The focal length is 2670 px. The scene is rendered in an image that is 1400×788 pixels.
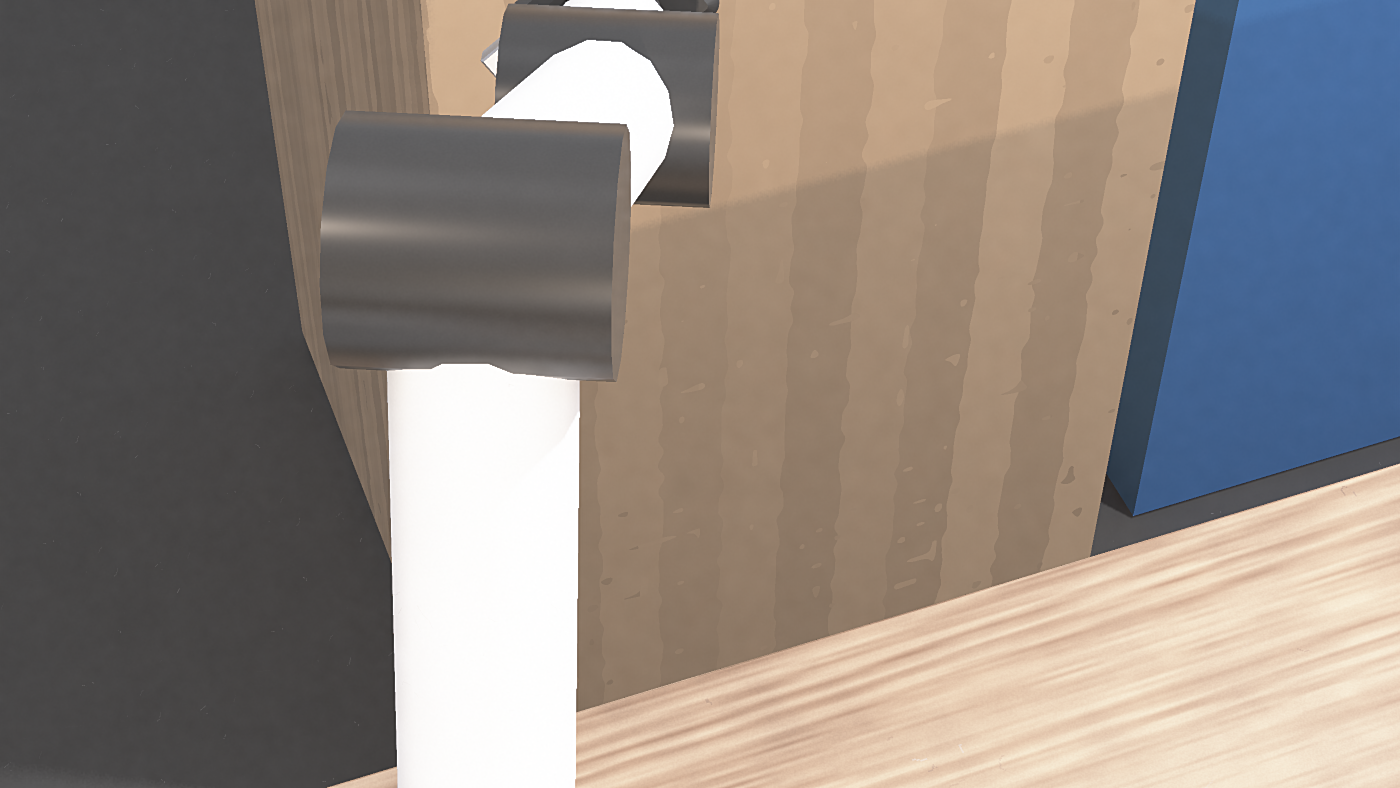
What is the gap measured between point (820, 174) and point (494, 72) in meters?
0.570

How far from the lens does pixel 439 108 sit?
1.544m

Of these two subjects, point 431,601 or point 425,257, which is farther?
point 431,601

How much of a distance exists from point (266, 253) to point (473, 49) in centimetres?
102.8

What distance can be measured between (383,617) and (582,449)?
476mm

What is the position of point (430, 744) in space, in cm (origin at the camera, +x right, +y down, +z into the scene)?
(-8.0, 10.4, 79.1)

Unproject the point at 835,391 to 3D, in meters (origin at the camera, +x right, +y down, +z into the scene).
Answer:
(0.095, -0.002, 1.865)

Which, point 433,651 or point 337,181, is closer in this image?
point 337,181

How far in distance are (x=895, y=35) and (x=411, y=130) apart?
3.112 ft

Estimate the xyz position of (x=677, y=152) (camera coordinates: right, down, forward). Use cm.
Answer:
(-0.8, -8.7, 96.2)

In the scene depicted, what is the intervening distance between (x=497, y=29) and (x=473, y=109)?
58 millimetres

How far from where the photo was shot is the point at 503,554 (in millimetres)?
757

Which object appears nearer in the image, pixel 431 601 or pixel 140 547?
pixel 431 601

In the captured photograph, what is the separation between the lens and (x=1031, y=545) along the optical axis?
2.093m

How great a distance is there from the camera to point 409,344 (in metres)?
0.721

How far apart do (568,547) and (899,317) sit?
1077mm

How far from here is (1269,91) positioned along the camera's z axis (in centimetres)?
196.3

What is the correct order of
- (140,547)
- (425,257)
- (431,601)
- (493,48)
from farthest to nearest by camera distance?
(140,547) → (493,48) → (431,601) → (425,257)

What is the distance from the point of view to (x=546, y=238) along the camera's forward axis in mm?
705

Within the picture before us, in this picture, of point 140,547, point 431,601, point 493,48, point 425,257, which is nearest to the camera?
point 425,257

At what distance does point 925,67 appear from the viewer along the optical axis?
1.667 meters

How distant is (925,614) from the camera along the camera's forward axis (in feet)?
3.629

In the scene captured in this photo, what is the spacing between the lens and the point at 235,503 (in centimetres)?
230.4
